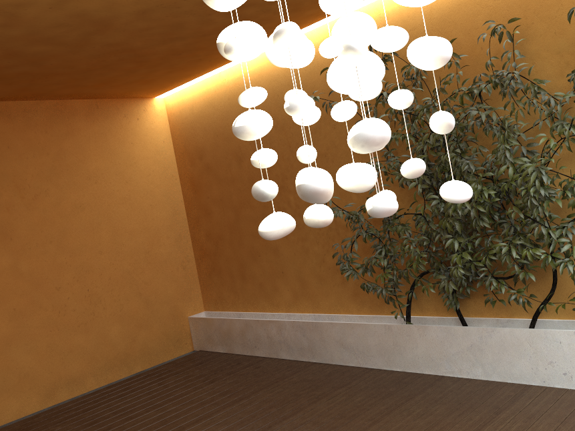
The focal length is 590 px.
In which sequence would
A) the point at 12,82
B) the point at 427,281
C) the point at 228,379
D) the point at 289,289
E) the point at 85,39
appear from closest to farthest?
the point at 85,39, the point at 427,281, the point at 12,82, the point at 228,379, the point at 289,289

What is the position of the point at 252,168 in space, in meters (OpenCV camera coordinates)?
(-0.36, -0.49, 6.10)

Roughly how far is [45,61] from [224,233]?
2704 millimetres

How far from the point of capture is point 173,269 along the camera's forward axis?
684 centimetres

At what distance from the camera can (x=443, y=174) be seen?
431 cm

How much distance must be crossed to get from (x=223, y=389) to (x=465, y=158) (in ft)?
9.30

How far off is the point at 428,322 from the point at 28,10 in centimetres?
371

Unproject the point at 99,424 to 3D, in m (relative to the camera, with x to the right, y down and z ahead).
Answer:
(-1.56, 1.73, 4.87)

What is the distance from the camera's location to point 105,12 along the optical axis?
3.84 m

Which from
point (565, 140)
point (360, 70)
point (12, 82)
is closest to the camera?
point (360, 70)

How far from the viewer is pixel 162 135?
692 cm

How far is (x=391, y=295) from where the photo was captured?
513 cm

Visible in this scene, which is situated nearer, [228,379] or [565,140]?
[565,140]

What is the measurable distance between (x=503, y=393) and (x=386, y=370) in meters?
1.10

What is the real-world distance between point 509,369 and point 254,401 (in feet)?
6.37

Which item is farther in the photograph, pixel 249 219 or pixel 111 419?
pixel 249 219

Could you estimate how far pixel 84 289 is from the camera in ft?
19.9

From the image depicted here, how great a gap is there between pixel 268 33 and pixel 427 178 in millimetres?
1925

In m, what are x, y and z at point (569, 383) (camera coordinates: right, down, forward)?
(1.84, 1.09, 3.94)

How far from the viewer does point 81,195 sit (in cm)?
614

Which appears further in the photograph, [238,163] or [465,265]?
[238,163]

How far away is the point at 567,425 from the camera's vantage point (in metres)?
3.44

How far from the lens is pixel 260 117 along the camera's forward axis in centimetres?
158
